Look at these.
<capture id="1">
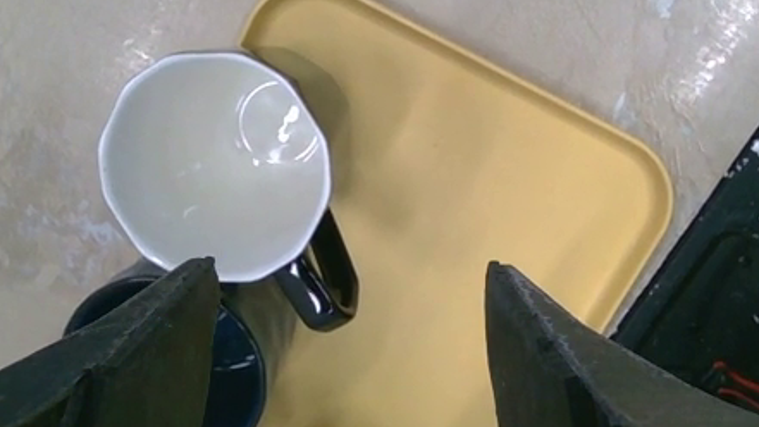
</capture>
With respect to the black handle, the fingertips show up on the right side of the frame.
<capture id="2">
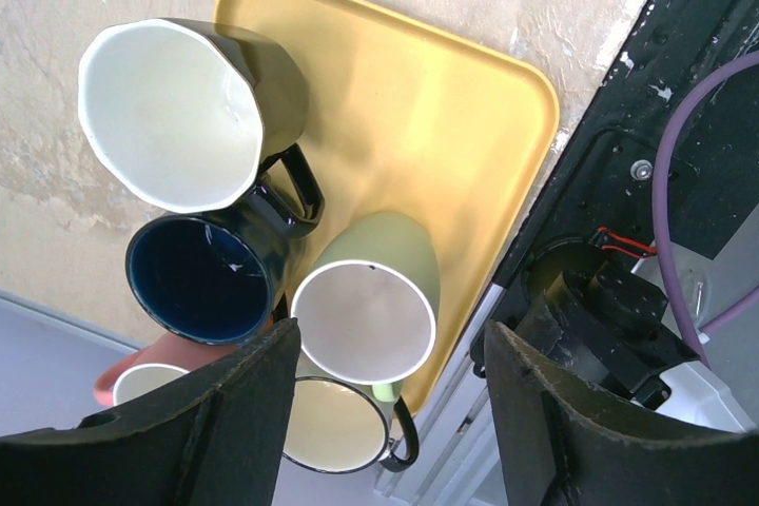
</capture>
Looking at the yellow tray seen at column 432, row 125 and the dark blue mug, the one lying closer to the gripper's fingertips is the yellow tray.
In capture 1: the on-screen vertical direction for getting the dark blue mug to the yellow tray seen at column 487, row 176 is up
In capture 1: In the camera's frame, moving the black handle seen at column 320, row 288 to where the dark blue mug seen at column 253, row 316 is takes 3 cm to the left, 2 cm down and 3 cm forward.
